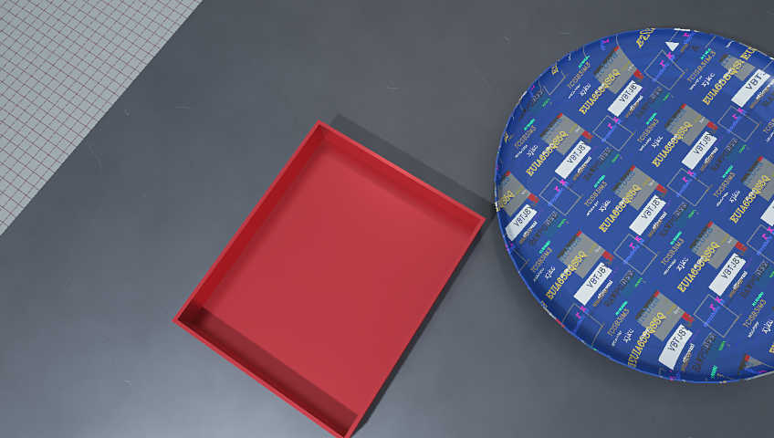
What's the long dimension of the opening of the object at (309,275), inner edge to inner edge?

Approximately 169 mm

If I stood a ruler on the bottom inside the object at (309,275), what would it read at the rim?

Approximately 25 mm

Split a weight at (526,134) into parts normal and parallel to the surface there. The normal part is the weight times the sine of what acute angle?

Approximately 60 degrees

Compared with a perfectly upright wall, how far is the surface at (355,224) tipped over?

Approximately 90 degrees

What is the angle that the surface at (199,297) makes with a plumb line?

Approximately 1 degree

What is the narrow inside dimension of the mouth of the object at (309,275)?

Approximately 136 mm

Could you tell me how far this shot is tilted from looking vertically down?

Approximately 16 degrees

